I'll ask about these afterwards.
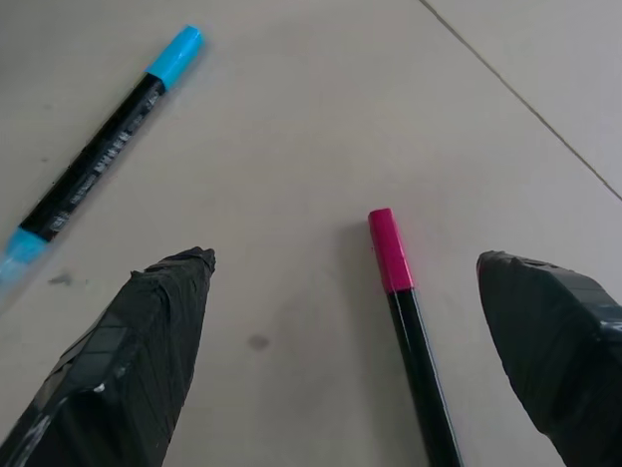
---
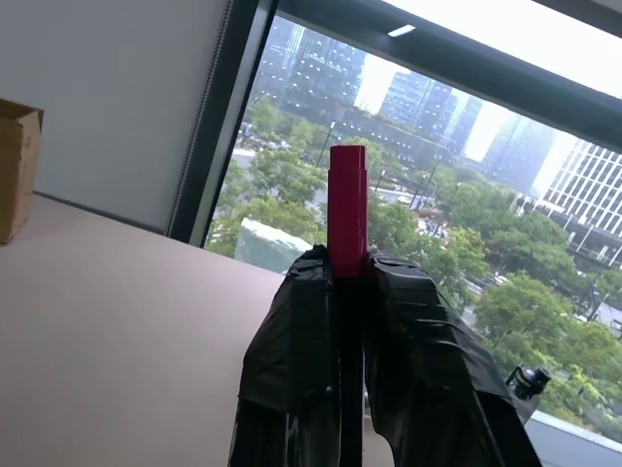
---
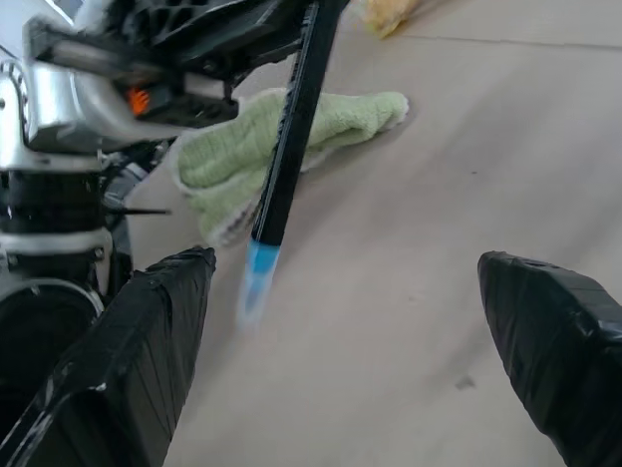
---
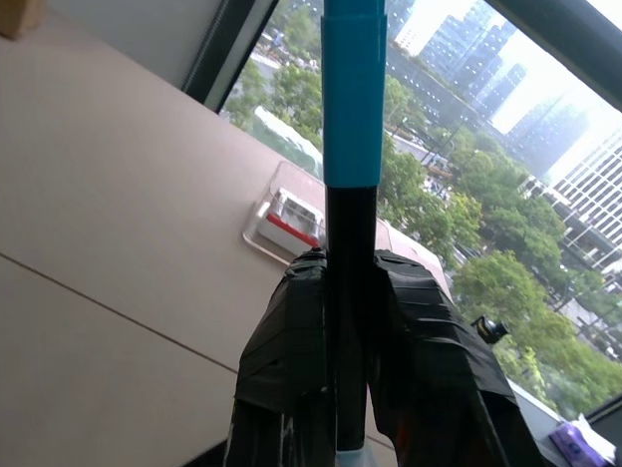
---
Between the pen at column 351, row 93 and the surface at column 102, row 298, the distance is 10 inches.
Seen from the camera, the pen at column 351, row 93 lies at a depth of 3 inches.
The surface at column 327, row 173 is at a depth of 3 inches.
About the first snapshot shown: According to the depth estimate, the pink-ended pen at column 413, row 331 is 5 inches from the camera.
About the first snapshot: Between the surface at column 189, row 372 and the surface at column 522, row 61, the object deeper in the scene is the surface at column 522, row 61.
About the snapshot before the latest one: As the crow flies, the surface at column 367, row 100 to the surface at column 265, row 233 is 9 inches.
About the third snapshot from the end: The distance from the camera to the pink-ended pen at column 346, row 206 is 4 inches.
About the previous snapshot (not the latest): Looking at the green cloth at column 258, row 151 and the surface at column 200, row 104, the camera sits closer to the surface at column 200, row 104.
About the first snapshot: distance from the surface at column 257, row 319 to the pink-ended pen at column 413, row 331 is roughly 2 inches
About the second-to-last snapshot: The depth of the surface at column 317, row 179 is 13 inches.
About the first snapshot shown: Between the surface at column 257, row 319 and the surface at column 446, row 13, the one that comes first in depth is the surface at column 257, row 319.
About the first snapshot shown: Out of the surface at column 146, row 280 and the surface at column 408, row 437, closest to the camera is the surface at column 146, row 280.
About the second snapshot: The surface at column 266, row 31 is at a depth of 34 inches.
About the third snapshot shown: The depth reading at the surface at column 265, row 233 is 4 inches.
